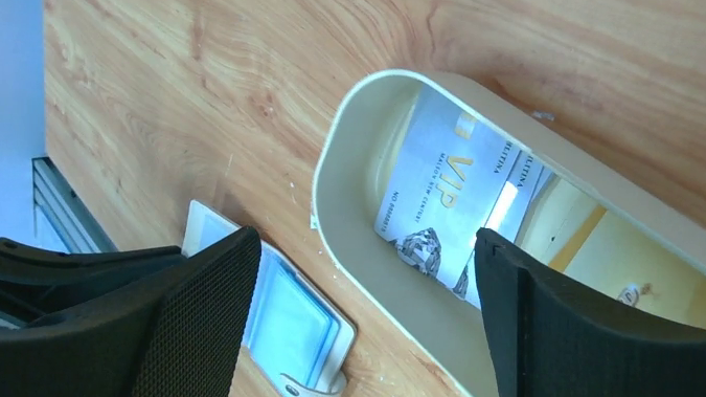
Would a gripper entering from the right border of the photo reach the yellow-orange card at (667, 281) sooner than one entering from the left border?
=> yes
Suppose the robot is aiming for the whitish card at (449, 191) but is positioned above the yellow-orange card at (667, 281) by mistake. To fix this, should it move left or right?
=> left
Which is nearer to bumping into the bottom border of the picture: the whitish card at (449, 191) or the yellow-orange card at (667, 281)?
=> the yellow-orange card
